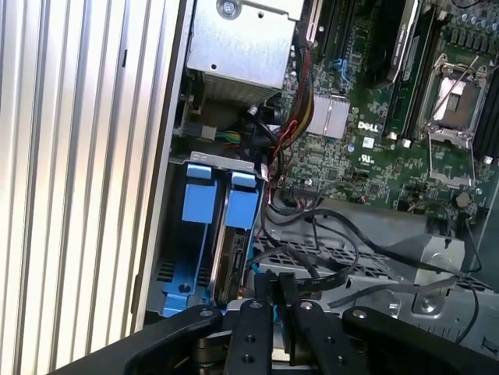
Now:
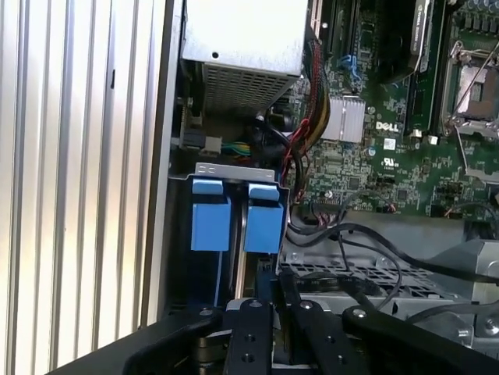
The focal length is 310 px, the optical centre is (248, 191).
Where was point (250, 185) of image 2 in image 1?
[233, 173]
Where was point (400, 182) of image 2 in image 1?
[373, 177]
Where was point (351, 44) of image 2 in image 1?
[343, 49]
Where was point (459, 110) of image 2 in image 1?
[435, 118]
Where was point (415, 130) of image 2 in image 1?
[392, 133]
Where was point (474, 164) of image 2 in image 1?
[442, 168]
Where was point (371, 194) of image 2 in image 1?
[346, 186]
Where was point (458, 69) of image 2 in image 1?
[440, 80]
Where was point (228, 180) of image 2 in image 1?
[217, 167]
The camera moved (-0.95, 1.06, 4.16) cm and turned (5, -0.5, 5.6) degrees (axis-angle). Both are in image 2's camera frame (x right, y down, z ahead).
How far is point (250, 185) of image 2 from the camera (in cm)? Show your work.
In image 1: (233, 173)
Lens distortion: small
Without the rotation = (233, 173) rotated by (-5, 0.5, -5.6) degrees = (235, 201)
Disparity in y = 201 - 185 = 16 px
Pixels from centre = 201 - 191 = 10 px
Depth = (focal length * move down - pixels from centre * move ahead) / disparity = (310 * 1.06 - 10 * 4.16) / 16 = (328.6 - 41.6) / 16 = 287 / 16 = 17.9 cm
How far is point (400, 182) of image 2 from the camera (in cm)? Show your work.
In image 1: (373, 177)
Lens distortion: small
Without the rotation = (373, 177) rotated by (-5, 0.5, -5.6) degrees = (375, 192)
Disparity in x = 375 - 400 = -25 px
Pixels from centre = 375 - 248 = 127 px
Depth = (focal length * move right - pixels from centre * move ahead) / disparity = (310 * (-0.95) - 127 * 4.16) / (-25) = (-294.5 - 528.32) / (-25) = -822.82 / (-25) = 32.9 cm
